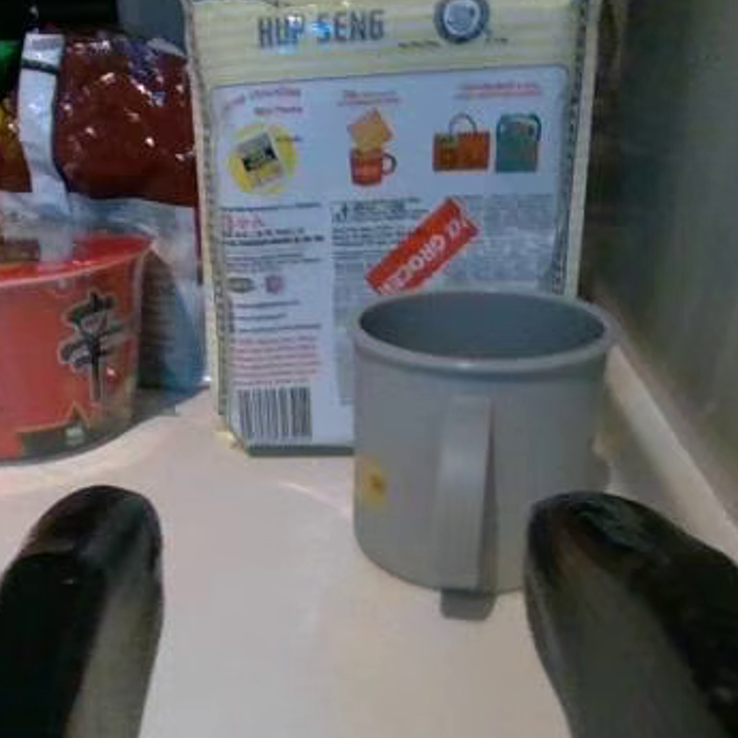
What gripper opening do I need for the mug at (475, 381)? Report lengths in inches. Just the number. 2.8
